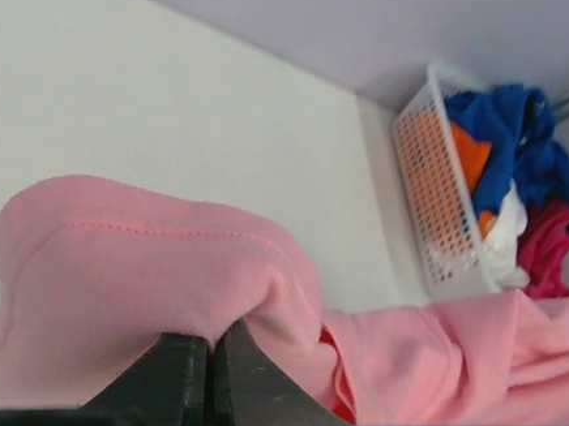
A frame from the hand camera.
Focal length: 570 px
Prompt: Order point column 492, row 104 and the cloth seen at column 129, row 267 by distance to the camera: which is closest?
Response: The cloth seen at column 129, row 267 is nearer the lens.

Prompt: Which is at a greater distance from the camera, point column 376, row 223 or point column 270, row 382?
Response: Point column 376, row 223 is farther.

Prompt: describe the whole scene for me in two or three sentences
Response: a dark gripper is holding a piece of pink fabric over a pale, plain surface. at the right there's a white plastic basket with holes in its side, filled with blue, orange, white and dark pink fabric. the background along the top is a plain pale lavender-grey.

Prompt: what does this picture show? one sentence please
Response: a close-up of a dark gripper with pink fabric bunched around it, with a white basket of colourful fabric off to the right.

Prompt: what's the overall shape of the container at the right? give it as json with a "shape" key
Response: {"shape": "rectangular"}

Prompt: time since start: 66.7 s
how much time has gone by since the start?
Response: 66.7 s

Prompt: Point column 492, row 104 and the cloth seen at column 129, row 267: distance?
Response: Straight line: 74.9 cm.

